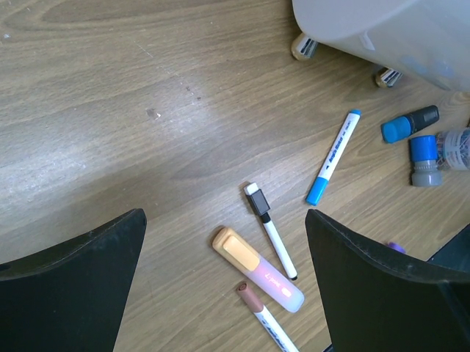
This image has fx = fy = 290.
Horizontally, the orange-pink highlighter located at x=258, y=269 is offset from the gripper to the right.
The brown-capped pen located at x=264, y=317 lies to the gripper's right.
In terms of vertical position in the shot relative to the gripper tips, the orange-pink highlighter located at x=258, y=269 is further down.
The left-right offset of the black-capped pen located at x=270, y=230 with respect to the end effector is 39 mm right.
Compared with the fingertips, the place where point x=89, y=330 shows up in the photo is lower.
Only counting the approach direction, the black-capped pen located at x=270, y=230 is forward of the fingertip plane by 60 mm.
